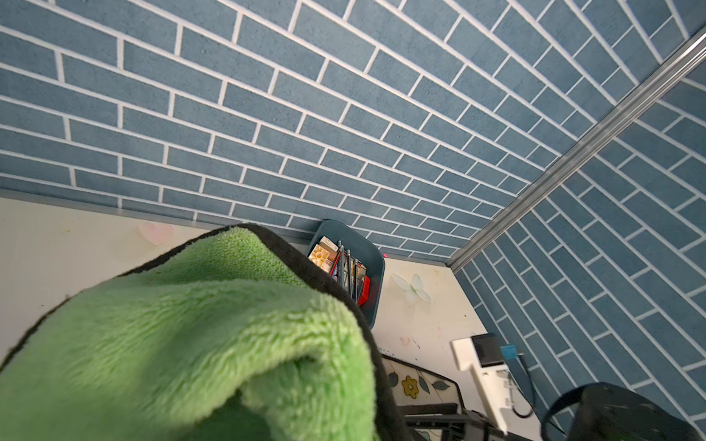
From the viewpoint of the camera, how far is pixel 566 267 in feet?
2.350

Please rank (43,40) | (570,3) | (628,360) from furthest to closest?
(628,360), (570,3), (43,40)

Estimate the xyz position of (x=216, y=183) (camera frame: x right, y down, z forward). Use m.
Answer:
(-0.245, -0.061, 0.485)

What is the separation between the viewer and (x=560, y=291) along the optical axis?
2.356 feet

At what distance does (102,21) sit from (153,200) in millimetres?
256

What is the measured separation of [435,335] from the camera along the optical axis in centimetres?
67.9

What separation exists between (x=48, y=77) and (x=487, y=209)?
2.889 feet

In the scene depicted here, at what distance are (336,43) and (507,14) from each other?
25.8 centimetres

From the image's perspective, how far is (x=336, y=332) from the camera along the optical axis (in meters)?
0.059

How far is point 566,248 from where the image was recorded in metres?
0.721

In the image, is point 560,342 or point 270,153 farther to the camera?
point 560,342

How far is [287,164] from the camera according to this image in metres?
0.503

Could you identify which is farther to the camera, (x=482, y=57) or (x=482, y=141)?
(x=482, y=141)

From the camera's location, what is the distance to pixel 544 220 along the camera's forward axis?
0.765 metres

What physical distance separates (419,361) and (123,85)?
0.663 m

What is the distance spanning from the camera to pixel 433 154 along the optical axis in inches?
23.68

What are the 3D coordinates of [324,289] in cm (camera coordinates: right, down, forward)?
(-0.8, 1.8, 7.8)

